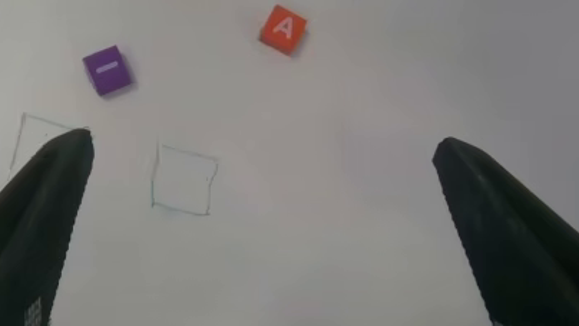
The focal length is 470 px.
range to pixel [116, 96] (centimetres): 36.5
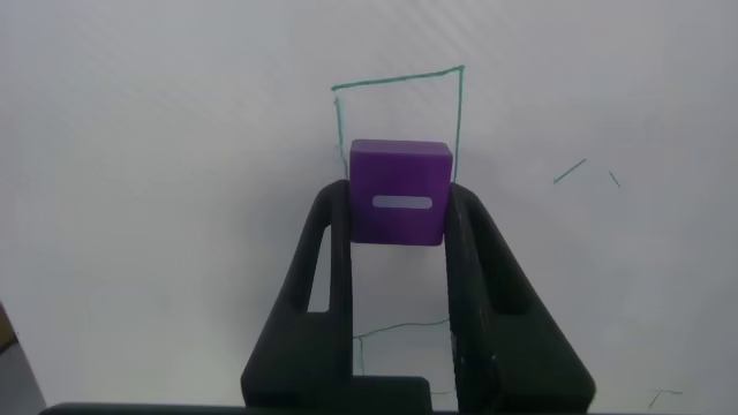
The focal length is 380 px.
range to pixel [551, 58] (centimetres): 12.9
